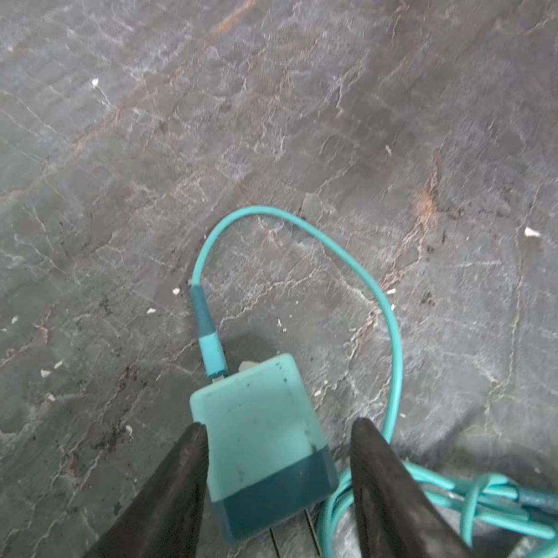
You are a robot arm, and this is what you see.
**Question:** how far from the plug at [259, 434] are the gripper tips right now
**Answer:** Approximately 1.3 centimeters.

